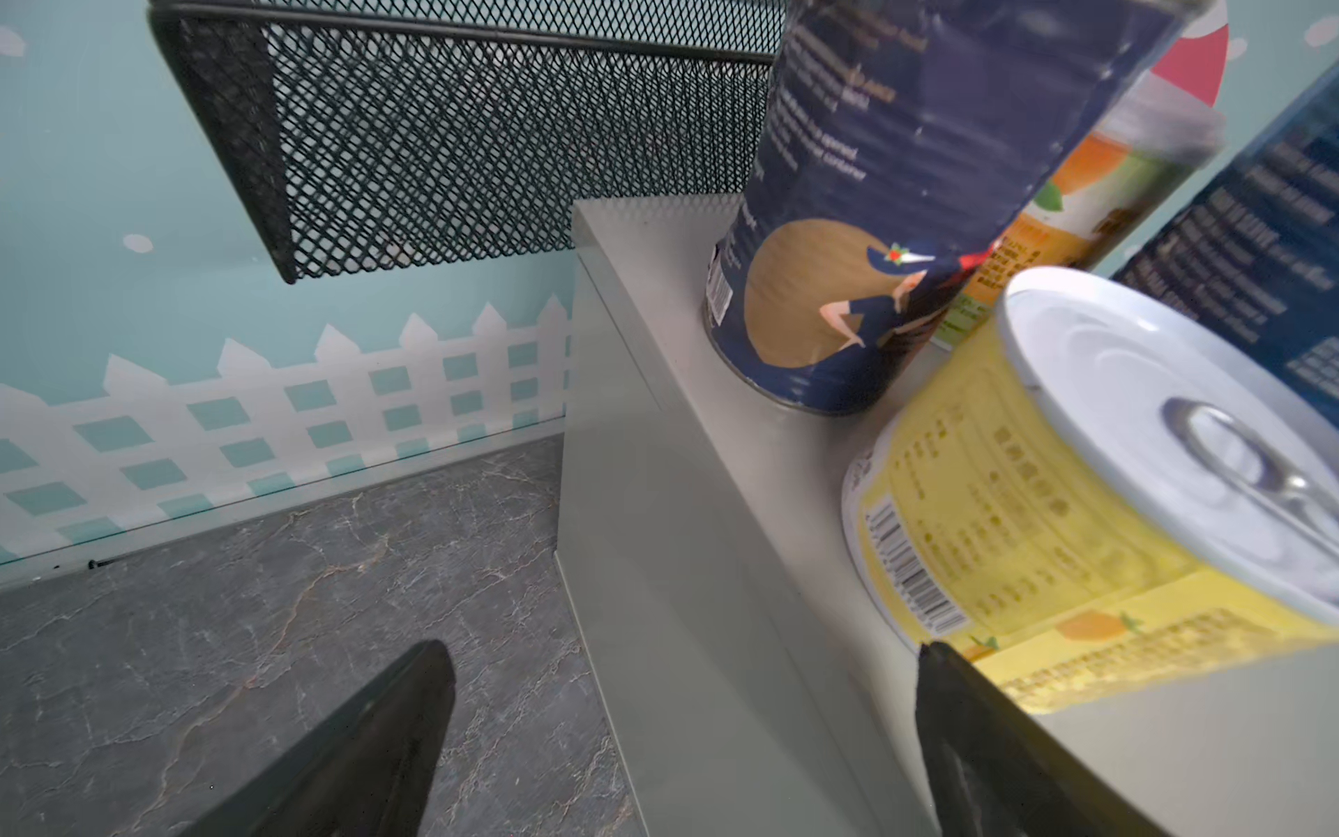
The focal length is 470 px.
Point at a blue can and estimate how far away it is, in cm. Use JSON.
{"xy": [932, 106], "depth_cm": 9.0}
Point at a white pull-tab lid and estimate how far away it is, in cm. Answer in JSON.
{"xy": [1183, 440], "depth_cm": 8.2}
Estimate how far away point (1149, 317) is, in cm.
10.6
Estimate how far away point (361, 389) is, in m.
0.422
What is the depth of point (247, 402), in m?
0.380
